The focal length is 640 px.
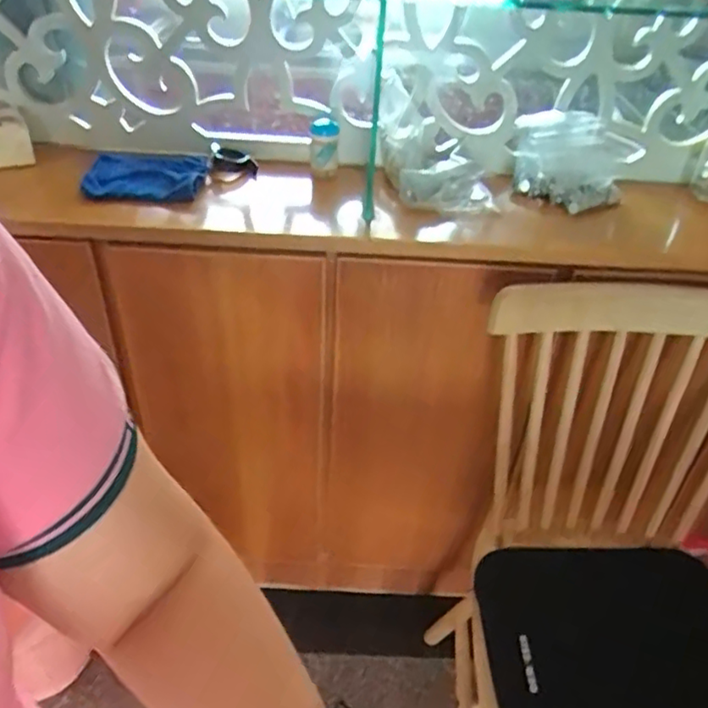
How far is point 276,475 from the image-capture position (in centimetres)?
107.8

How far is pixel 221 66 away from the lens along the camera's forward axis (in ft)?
3.337

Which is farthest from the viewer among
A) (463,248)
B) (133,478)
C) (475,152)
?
(475,152)

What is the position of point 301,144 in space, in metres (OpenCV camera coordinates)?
(-0.086, -0.344, 1.043)

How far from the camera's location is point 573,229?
3.248 feet

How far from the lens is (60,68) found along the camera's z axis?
1005 millimetres

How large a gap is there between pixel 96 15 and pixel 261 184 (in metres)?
0.351

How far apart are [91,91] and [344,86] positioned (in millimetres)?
418

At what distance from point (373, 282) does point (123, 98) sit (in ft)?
1.722

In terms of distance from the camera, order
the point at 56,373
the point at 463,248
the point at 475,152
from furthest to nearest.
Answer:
1. the point at 475,152
2. the point at 463,248
3. the point at 56,373

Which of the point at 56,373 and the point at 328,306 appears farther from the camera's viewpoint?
the point at 328,306

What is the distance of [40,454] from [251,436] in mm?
821

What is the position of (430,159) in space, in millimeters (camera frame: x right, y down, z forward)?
(130, -331, 1081)

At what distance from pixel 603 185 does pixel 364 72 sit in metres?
0.429

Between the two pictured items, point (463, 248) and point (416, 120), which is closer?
point (463, 248)

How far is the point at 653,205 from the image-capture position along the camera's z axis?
3.520ft

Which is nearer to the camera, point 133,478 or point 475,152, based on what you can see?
point 133,478

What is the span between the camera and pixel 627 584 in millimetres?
926

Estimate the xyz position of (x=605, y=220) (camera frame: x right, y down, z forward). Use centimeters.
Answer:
(39.6, -21.0, 100.1)

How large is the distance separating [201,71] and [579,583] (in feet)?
3.256

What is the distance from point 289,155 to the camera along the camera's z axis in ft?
3.496

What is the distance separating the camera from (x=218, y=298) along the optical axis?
0.949 meters

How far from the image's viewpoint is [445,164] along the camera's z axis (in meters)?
1.043
